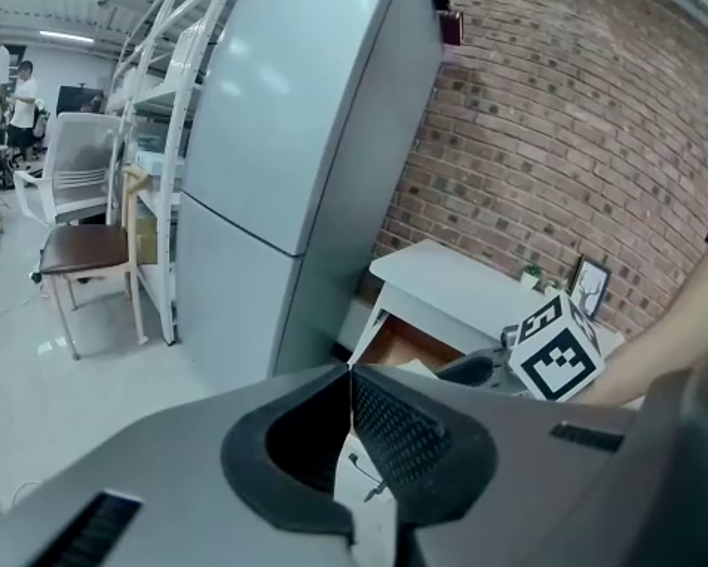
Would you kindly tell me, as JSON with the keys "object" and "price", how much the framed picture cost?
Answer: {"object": "framed picture", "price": "cannot tell from the photo"}
What depth does the camera see the tall grey cabinet seen at (307, 106) at? Tell me briefly.
Answer: The tall grey cabinet seen at (307, 106) sits about 32.7cm away.
I need the actual distance from point (352, 379) to the tall grey cabinet seen at (307, 106), not the on-screen one. Tell me briefly.
Answer: Best guess: 43.3cm.
nearer the camera? point (382, 435) or point (177, 118)
Tell me briefly.
Answer: Should be point (382, 435).
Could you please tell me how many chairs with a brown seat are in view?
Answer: There is one chair with a brown seat.
From this vantage point, how far off is point (365, 373)? Tell me briefly.
Answer: About 10.1cm.
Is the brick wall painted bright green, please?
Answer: No, it isn't.
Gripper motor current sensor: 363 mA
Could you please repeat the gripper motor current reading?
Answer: It is 363 mA.
